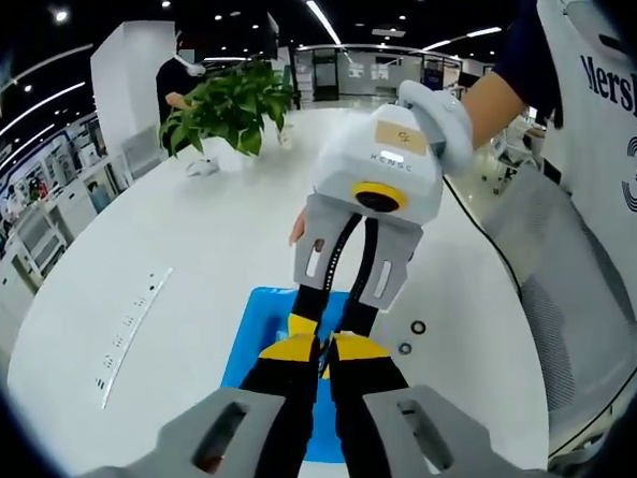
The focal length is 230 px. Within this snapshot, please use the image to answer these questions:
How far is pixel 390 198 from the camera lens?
101mm

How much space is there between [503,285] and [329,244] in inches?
12.20

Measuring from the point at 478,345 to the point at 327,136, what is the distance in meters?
0.874

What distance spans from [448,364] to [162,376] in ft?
1.119

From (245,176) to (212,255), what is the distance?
0.317 metres

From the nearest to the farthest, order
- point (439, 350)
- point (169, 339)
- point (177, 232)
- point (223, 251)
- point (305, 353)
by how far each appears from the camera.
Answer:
point (305, 353)
point (439, 350)
point (169, 339)
point (223, 251)
point (177, 232)

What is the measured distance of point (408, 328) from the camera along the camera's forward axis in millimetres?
242

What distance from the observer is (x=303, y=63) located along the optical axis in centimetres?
518.3

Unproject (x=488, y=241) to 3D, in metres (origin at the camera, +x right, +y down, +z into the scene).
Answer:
(0.320, 0.006, 0.342)

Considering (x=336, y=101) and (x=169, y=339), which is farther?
(x=336, y=101)

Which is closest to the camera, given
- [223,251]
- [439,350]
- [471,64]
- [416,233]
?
[416,233]

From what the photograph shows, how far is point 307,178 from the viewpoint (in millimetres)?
559

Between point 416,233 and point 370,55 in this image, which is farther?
point 370,55

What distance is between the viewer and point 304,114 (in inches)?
54.13

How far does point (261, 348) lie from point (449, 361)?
8.53 inches

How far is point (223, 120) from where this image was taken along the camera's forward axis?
47.1 centimetres

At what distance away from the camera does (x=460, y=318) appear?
0.786 ft

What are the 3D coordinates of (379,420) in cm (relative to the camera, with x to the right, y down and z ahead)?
(1.5, 4.7, 4.3)

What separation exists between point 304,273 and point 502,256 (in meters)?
0.380

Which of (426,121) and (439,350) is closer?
(426,121)

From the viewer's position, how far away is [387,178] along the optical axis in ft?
0.306

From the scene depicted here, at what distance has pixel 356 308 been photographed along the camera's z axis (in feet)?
0.485

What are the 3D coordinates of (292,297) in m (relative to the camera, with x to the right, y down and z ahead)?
(-0.028, 0.063, 0.239)
